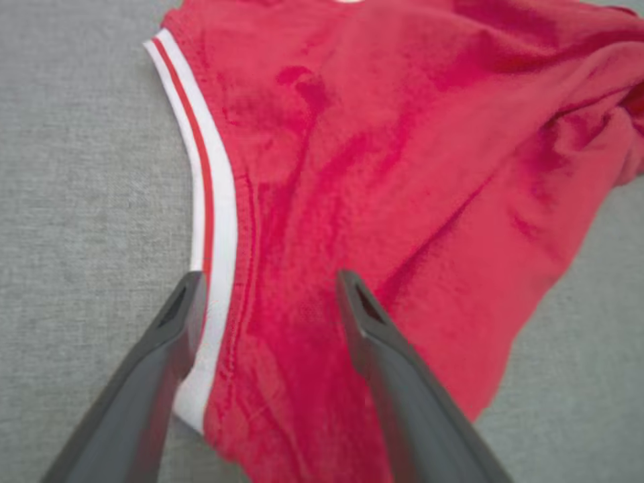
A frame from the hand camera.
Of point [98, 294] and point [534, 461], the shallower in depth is point [98, 294].
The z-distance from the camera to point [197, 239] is 11.6 centimeters.
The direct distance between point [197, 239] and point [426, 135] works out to 11.7 centimeters.
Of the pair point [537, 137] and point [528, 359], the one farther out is point [537, 137].
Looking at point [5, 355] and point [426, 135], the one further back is point [426, 135].
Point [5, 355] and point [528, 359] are 19.7 centimeters apart.
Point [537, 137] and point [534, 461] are 15.2 centimeters apart.
